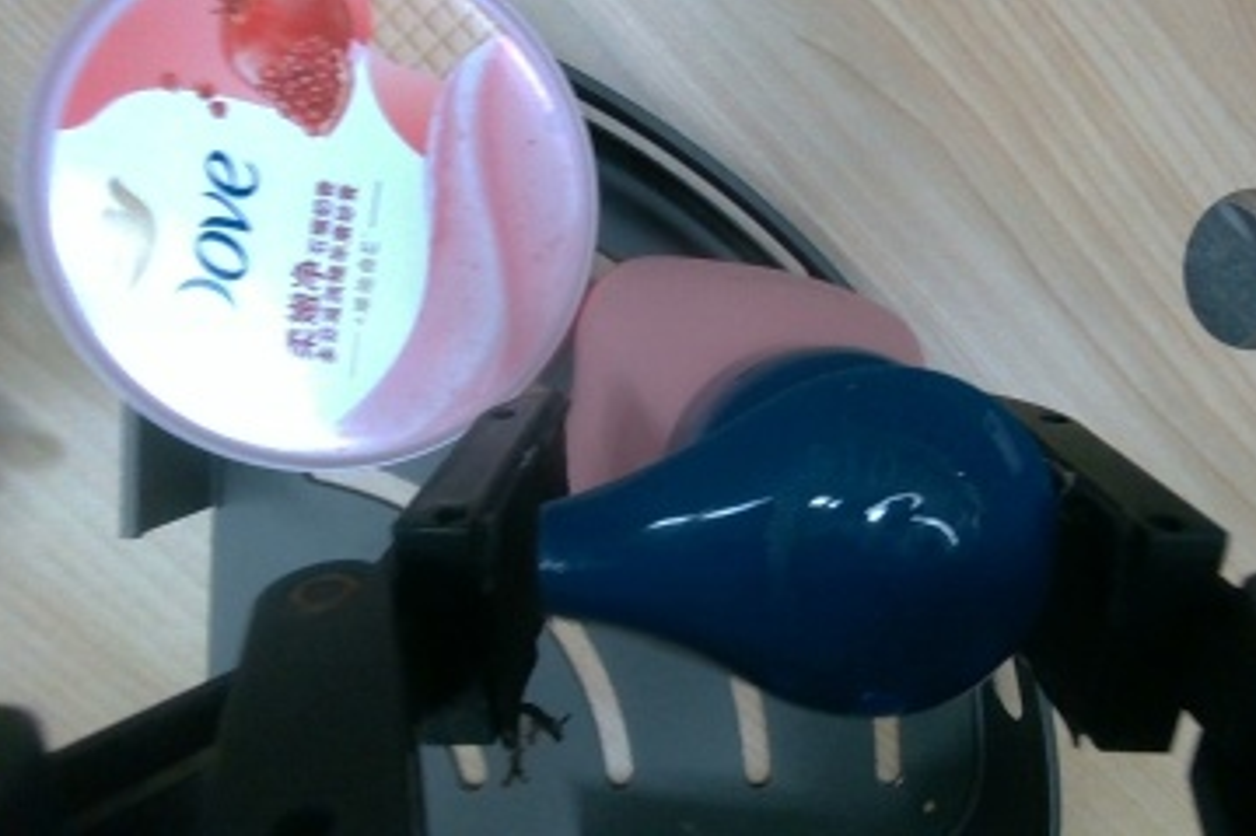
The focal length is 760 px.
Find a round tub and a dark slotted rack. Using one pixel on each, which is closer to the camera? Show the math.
Round tub: pixel (309, 225), depth ~ 13.1 cm
Dark slotted rack: pixel (932, 764), depth ~ 23.0 cm
Depths: 13.1 < 23.0
Closer to the camera: round tub
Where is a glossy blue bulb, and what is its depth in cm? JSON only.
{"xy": [816, 557], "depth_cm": 7.6}
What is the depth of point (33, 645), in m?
0.20
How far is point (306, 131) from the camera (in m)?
0.13
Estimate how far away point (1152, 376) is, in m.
0.23
